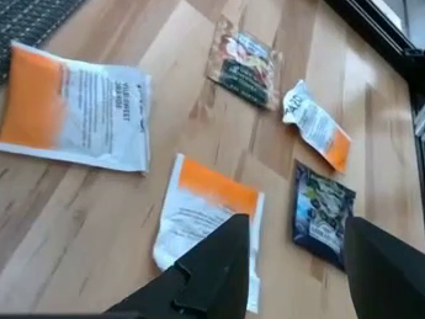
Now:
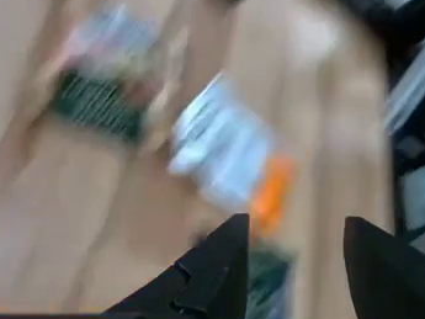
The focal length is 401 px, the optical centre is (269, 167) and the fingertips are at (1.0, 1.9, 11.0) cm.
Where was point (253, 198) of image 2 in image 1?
[327, 152]
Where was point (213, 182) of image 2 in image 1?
[304, 136]
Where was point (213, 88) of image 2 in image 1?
[299, 86]
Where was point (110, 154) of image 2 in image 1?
[249, 108]
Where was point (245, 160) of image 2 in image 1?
[321, 131]
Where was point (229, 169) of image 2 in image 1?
[312, 132]
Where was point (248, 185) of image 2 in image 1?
[323, 144]
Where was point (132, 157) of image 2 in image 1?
[261, 112]
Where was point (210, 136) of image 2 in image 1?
[300, 111]
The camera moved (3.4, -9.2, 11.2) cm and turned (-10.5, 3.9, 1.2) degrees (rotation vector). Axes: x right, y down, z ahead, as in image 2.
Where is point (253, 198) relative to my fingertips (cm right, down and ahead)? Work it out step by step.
Match in image 1: (327, 152)
Lens distortion: small
Corrected for the turn = (327, 152) rotated by (10.5, -3.9, -1.2) degrees = (299, 76)
Parallax in y = 76 − 198 = -122 px
Pixels from centre = 76 − 167 = -91 px
Depth = (focal length × move down − pixels from centre × move ahead) ÷ parallax = (401 × (-9.2) − (-91) × 11.2) ÷ (-122) = (-3689.2 − (-1019.2)) ÷ (-122) = -2670 ÷ (-122) = 21.9 cm
Right of the camera = (x − centre x) × depth ÷ focal length = (253 − 269) × 21.9 ÷ 401 = -0.9 cm
Down from the camera = (y − centre y) × depth ÷ focal length = (198 − 167) × 21.9 ÷ 401 = 1.7 cm
Offset = (right, down, depth) − fingertips = (-0.9, 1.7, 21.9) − (1.0, 1.9, 11.0) = (-1.9, -0.2, 10.9) cm
Between the fingers? no
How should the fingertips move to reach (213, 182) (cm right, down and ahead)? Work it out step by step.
Match in image 1: (304, 136)
Lens distortion: small
Corrected for the turn = (304, 136) rotated by (10.5, -3.9, -1.2) degrees = (276, 60)
Parallax in y = 60 − 182 = -122 px
Pixels from centre = 60 − 167 = -107 px
Depth = (focal length × move down − pixels from centre × move ahead) ÷ parallax = (401 × (-9.2) − (-107) × 11.2) ÷ (-122) = (-3689.2 − (-1198.4)) ÷ (-122) = -2490.8 ÷ (-122) = 20.4 cm
Right of the camera = (x − centre x) × depth ÷ focal length = (213 − 269) × 20.4 ÷ 401 = -2.8 cm
Down from the camera = (y − centre y) × depth ÷ focal length = (182 − 167) × 20.4 ÷ 401 = 0.8 cm
Offset = (right, down, depth) − fingertips = (-2.8, 0.8, 20.4) − (1.0, 1.9, 11.0) = (-3.8, -1.1, 9.4) cm
Between the fingers? no
